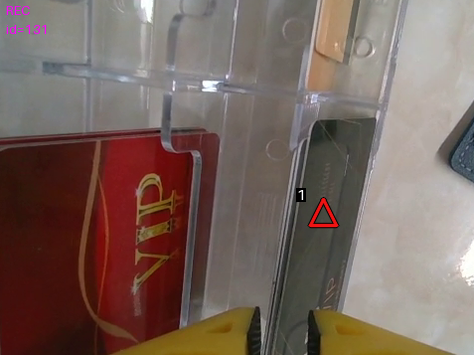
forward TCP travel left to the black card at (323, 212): 3.2 centimetres
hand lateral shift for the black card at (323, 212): 1.1 centimetres right
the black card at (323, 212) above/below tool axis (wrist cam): 1.4 centimetres up
